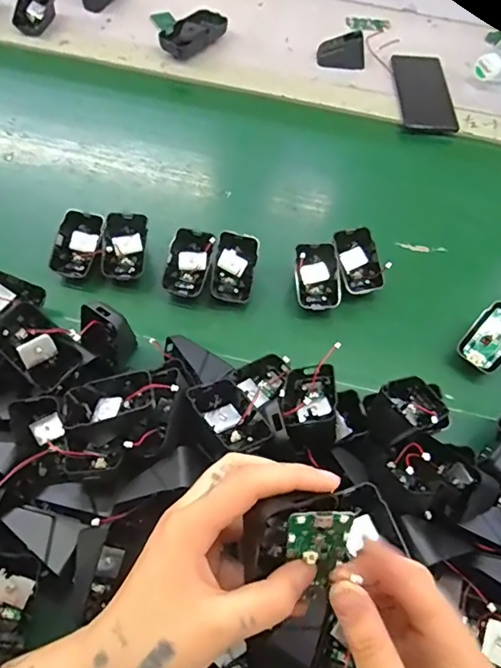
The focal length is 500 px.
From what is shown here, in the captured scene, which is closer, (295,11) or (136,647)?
(136,647)

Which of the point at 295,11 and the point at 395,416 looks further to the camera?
the point at 295,11

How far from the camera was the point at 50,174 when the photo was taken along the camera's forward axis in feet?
1.953

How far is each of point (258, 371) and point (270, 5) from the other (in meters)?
0.682

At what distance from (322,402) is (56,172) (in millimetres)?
424

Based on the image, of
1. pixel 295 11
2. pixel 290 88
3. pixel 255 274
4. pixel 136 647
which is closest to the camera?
pixel 136 647

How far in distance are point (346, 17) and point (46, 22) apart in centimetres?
46.2

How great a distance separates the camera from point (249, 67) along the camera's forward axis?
0.728m

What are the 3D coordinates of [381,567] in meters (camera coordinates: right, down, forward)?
(0.064, 0.113, 0.240)

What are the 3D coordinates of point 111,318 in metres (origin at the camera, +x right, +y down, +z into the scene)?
(-0.119, -0.013, 0.427)

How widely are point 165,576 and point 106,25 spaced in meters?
0.792

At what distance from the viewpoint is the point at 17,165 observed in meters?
0.600

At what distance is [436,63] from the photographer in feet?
2.471

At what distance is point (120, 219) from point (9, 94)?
0.387 metres

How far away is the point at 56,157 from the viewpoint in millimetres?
616

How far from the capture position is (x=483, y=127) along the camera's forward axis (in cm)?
68.0

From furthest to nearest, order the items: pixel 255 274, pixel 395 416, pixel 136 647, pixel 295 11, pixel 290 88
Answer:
1. pixel 295 11
2. pixel 290 88
3. pixel 255 274
4. pixel 395 416
5. pixel 136 647

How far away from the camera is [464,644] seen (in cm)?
22.5

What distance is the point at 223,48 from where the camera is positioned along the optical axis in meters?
0.742

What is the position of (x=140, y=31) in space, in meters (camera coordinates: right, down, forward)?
(-0.163, -0.449, 0.749)

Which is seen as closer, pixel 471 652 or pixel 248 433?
pixel 471 652

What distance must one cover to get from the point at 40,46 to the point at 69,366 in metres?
0.562

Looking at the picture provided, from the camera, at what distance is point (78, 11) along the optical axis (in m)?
0.758
